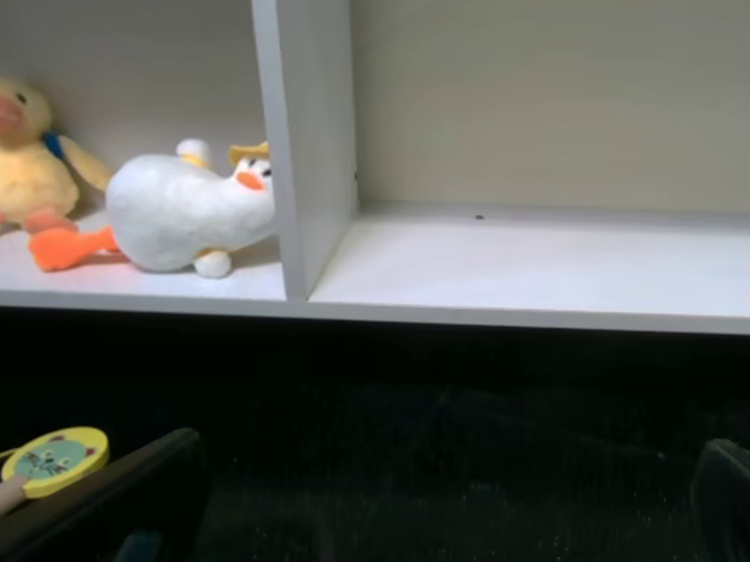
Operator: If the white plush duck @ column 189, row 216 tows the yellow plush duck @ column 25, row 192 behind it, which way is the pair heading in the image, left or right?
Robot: right
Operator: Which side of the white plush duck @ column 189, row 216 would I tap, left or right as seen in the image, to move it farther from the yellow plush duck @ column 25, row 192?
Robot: left
